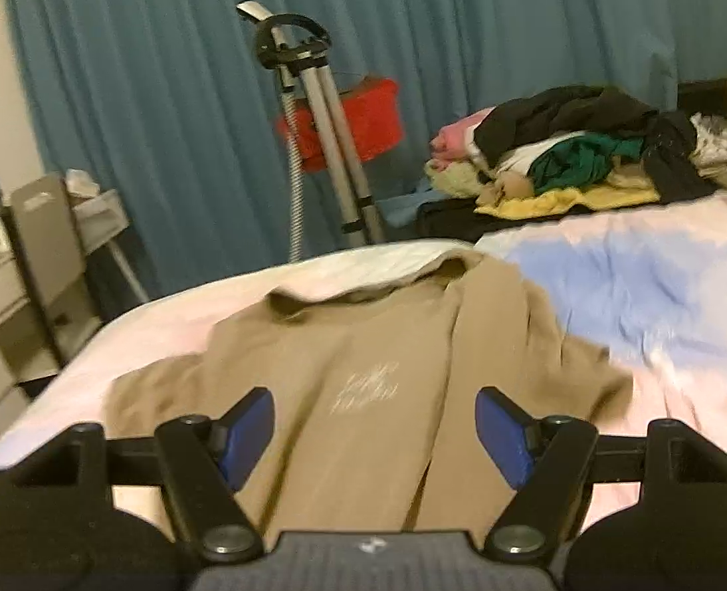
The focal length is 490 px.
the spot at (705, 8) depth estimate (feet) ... 3.8
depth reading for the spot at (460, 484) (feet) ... 1.0
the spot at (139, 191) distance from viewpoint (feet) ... 6.0
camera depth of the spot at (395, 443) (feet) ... 1.2
